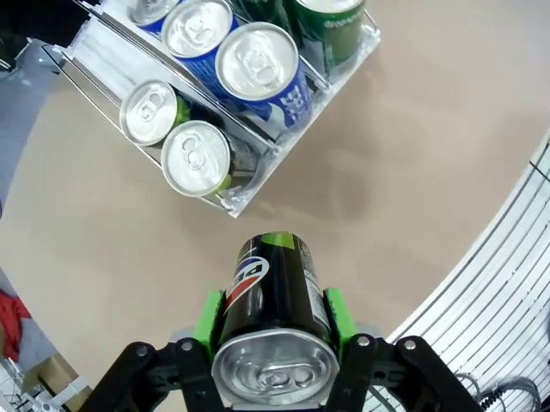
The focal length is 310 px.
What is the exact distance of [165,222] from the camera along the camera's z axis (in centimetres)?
35.5

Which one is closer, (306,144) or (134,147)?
(306,144)

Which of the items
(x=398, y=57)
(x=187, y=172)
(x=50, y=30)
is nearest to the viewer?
(x=187, y=172)

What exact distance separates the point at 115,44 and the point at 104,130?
0.398 ft

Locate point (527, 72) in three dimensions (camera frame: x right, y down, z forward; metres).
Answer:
(0.305, -0.165, 0.258)

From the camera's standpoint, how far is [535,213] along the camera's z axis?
388 millimetres

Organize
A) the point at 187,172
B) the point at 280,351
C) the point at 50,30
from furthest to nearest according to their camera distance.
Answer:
1. the point at 50,30
2. the point at 187,172
3. the point at 280,351

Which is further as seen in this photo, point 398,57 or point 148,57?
point 148,57

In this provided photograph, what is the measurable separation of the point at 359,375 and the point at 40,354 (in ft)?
8.582

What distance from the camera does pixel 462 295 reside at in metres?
0.424

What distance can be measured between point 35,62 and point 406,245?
2283 millimetres

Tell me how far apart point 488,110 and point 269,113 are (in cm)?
25.1

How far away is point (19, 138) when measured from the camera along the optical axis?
147.6cm

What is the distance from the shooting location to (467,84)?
0.911ft

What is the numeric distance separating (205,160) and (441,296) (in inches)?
16.66

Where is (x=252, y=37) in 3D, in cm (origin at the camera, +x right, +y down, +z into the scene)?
(-1.5, -10.6, 17.2)

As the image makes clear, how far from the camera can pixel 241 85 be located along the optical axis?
0.584 feet

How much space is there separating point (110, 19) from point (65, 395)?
1.489m

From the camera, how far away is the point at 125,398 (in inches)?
3.04

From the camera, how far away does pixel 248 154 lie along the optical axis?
25.4 centimetres

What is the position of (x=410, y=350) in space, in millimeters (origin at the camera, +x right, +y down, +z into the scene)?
(49, 52, 96)

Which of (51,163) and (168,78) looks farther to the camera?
(51,163)

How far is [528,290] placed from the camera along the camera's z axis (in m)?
0.399
